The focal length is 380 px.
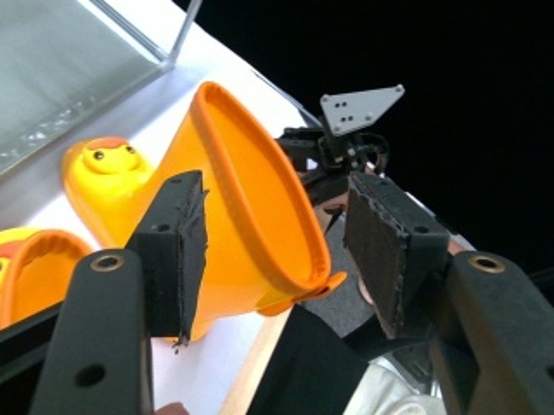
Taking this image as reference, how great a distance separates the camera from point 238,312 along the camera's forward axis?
0.801 feet

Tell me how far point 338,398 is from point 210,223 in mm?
364

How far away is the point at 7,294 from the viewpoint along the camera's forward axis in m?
0.125

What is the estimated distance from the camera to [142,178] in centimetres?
33.3

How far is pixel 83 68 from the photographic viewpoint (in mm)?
404

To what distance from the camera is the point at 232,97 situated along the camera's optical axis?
9.39 inches

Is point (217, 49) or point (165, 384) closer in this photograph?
point (165, 384)

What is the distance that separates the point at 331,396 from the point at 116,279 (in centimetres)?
46.7

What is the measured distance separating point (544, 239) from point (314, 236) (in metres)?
1.457

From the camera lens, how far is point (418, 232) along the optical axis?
8.1 centimetres

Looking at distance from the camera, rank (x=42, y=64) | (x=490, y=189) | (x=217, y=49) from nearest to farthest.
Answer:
(x=42, y=64) < (x=217, y=49) < (x=490, y=189)

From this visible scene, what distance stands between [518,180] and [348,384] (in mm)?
1106

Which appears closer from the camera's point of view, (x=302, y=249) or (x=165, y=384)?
(x=302, y=249)

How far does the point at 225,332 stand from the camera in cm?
35.5

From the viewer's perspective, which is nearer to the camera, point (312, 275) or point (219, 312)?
point (312, 275)

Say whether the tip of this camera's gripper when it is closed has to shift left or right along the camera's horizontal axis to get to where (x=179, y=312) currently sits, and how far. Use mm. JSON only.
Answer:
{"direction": "left", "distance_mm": 19}

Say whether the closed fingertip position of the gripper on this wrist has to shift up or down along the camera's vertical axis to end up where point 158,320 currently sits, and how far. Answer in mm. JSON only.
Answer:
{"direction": "down", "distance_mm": 30}

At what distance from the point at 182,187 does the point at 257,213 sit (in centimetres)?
14.6

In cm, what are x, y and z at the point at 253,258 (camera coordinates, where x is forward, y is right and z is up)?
(19.9, -1.3, -2.7)

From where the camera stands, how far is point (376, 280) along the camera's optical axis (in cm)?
9.4

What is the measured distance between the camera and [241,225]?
198 mm

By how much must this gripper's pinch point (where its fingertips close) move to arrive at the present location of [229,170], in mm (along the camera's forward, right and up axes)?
(93, -23, 15)

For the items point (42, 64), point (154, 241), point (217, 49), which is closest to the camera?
point (154, 241)

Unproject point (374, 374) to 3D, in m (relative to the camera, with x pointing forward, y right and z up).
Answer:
(0.525, 0.134, -0.230)

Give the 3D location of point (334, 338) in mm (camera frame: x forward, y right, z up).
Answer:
(521, 79, -179)

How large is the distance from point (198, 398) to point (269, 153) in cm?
22.2

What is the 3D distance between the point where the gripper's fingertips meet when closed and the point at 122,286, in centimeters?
5.3
